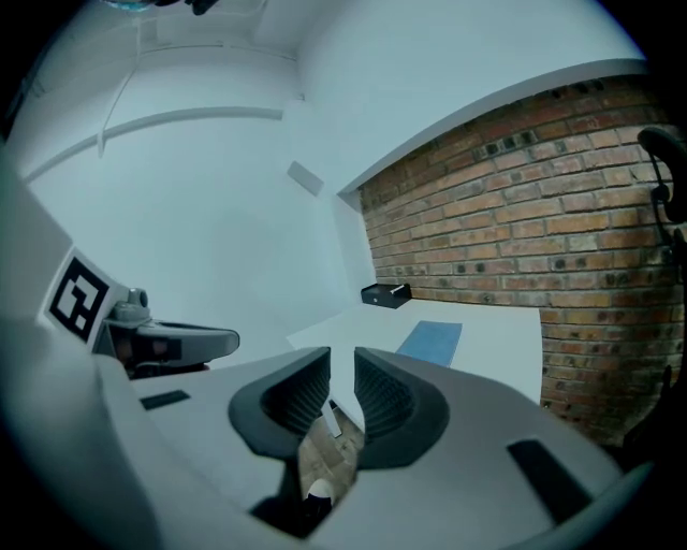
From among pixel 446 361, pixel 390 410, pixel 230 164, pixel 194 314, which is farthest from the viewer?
pixel 230 164

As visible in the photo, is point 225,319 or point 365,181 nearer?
point 225,319

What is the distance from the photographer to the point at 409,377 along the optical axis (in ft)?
0.230

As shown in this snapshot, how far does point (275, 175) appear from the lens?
84.4cm

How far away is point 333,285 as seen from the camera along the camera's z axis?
1000 mm

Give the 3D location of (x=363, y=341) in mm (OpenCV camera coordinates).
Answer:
(71, 243, 528)

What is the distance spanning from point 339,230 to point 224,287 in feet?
2.219

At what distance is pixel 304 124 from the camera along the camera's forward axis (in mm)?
871

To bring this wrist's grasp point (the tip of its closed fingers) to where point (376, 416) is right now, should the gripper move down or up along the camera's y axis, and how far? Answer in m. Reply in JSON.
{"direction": "down", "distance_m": 0.040}

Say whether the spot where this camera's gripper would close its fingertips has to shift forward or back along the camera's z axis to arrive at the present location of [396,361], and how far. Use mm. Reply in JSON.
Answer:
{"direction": "back", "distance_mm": 18}

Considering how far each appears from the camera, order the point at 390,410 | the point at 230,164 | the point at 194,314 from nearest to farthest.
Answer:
the point at 390,410
the point at 194,314
the point at 230,164

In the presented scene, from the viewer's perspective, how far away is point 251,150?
0.773 metres

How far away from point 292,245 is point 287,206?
23.1cm

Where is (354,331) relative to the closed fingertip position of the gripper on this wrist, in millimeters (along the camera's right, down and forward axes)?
(54, 187, 506)

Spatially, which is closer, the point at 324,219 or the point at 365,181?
the point at 365,181

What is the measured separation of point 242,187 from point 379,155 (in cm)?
72.7

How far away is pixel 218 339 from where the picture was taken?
13.1 centimetres

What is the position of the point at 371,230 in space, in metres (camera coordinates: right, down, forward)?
(0.174, -0.238, 0.943)

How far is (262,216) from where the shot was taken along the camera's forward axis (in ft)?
2.655

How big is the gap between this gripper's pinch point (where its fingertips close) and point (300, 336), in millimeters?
629

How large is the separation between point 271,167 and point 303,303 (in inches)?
32.91

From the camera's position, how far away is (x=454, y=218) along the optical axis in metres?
0.554

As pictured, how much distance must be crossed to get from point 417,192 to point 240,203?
34.84 inches

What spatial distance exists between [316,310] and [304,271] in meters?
0.245

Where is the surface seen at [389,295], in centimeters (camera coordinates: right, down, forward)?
(21.9, 12.1, 74.3)

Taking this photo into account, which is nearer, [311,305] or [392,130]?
[392,130]

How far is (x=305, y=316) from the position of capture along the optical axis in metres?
0.903
